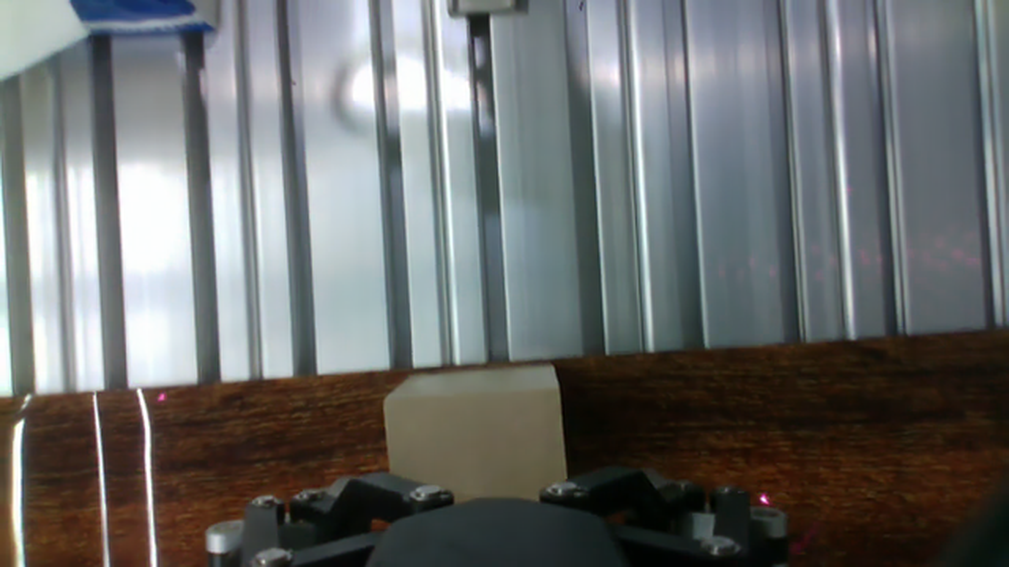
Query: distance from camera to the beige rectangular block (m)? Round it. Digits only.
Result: 0.23
